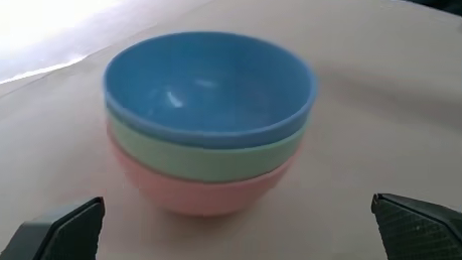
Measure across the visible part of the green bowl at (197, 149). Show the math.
True size ~ 9.7 cm
Opposite edges: (117, 142), (290, 157)
Size in the image = sqrt((290 - 117)**2 + (157 - 142)**2) = 174 px
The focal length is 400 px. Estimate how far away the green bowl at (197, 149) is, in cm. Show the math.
Depth = focal length * true size / size in the image = 400 * 9.7 / 174 = 22.3 cm
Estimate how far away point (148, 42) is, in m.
0.268
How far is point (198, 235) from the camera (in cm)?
24.0
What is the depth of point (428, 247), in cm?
7.9
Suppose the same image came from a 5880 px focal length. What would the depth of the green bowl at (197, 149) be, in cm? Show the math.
Depth = focal length * true size / size in the image = 5880 * 9.7 / 174 = 327.8 cm
